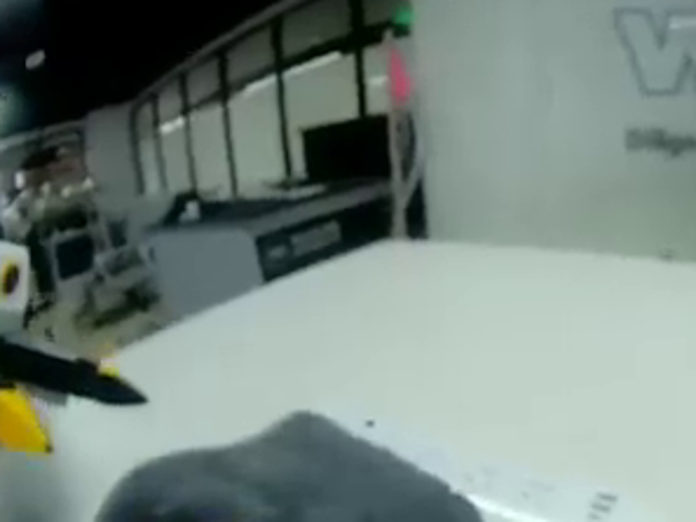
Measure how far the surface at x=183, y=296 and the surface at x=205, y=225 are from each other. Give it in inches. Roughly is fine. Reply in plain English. The straight-line distance between the surface at x=183, y=296 and the surface at x=205, y=225 is 19 inches.
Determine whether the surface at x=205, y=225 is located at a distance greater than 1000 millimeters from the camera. yes
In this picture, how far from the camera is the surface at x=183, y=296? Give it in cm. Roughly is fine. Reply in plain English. From the lens, the surface at x=183, y=296 is about 269 centimeters away.
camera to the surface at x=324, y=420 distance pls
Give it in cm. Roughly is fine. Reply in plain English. From the viewpoint of this photo, the surface at x=324, y=420 is 30 centimeters away.
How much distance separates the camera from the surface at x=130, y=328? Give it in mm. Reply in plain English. The surface at x=130, y=328 sits 3381 millimeters from the camera.
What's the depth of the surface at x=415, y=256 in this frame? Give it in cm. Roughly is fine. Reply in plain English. In camera coordinates, the surface at x=415, y=256 has a depth of 94 centimeters.
